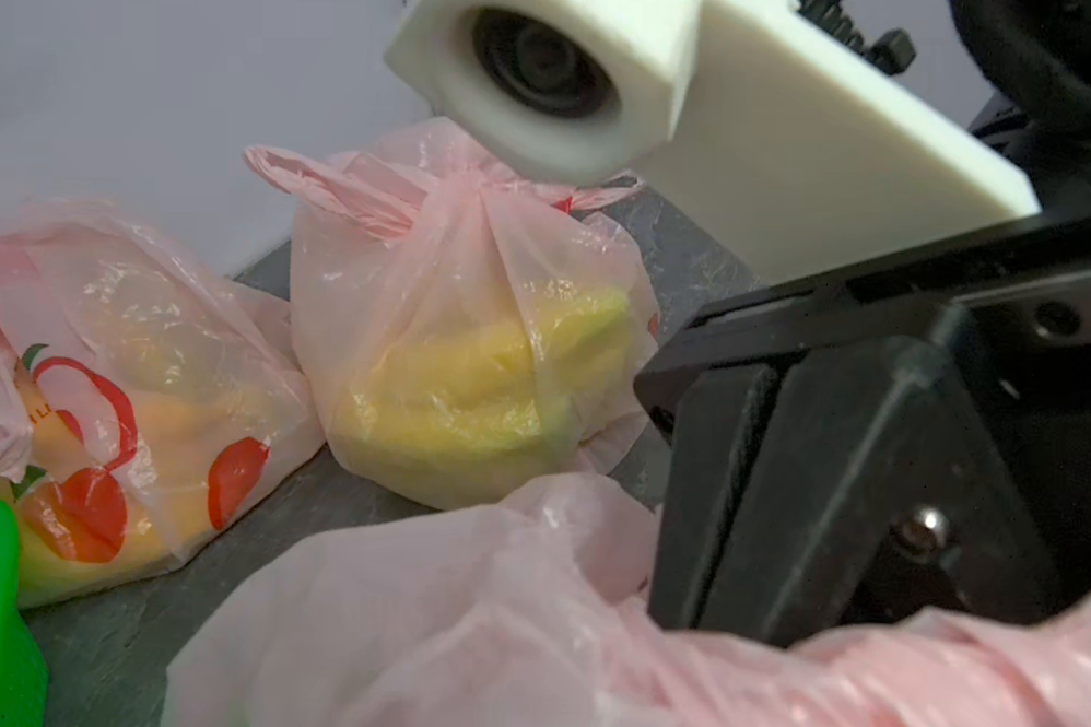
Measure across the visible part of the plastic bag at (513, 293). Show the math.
Real span ≈ 20.6 cm
Edge pixels: (293, 342), (642, 265)
Span in the image = √((642 - 293)² + (342 - 265)²) = 357 px
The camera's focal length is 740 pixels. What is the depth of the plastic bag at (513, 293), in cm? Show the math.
Distance = focal length × real span / span in the image = 740 × 20.6 / 357 = 42.7 cm
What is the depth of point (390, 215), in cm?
39.9
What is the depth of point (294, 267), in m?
0.408
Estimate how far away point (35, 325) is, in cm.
39.0
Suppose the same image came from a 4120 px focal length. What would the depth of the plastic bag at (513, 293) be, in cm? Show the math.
Distance = focal length × real span / span in the image = 4120 × 20.6 / 357 = 237.7 cm
